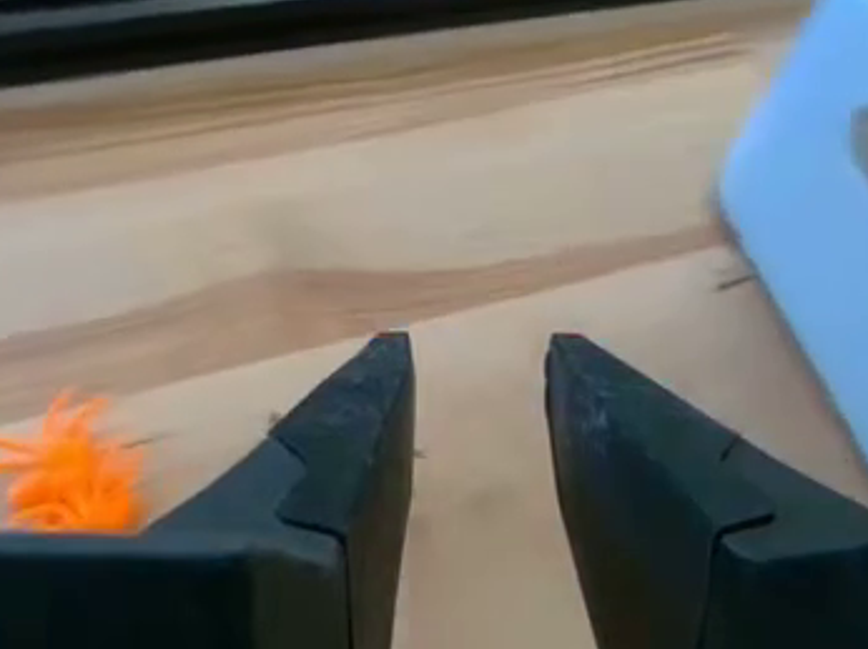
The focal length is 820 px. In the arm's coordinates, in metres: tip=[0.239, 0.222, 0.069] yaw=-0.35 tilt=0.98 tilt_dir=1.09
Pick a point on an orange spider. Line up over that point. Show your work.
Orange spider: pixel (71, 494)
Where the gripper would land: (393, 539)
Offset right in the picture ≈ -0.068 m
Offset up in the picture ≈ 0.005 m
Picture right, in the arm's axes = (cos(yaw), sin(yaw)) = (cos(-0.35), sin(-0.35)) = (0.939, -0.343)
Picture up, in the arm's axes = (-sin(yaw), cos(yaw)) = (0.343, 0.939)
Move = offset right * picture right + offset up * picture up = -0.068 * (0.939, -0.343) + 0.005 * (0.343, 0.939) = (-0.062, 0.028) m
Target = tip + move = (0.239, 0.222) + (-0.062, 0.028) = (0.177, 0.250) m
Distance to move = sqrt((-0.062)^2 + 0.028^2) = 0.068 m
Lined up before the move (within 0.02 m)? 0.068 >= 0.02, so no
